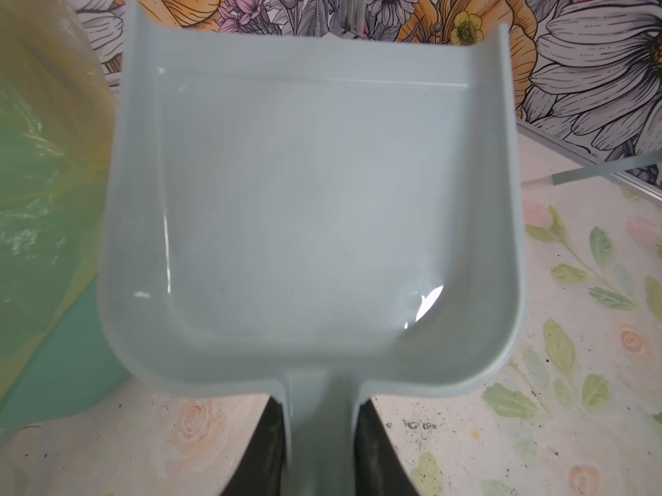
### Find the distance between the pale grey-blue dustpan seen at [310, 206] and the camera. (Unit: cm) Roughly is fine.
roughly 10 centimetres

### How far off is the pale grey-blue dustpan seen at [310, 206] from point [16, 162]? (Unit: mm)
roughly 129 millimetres

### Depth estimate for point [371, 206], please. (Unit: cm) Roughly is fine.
roughly 10 centimetres

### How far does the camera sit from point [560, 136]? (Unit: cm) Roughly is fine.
roughly 50 centimetres

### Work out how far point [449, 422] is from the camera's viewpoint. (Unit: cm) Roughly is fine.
roughly 29 centimetres

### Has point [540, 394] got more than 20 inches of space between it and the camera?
no

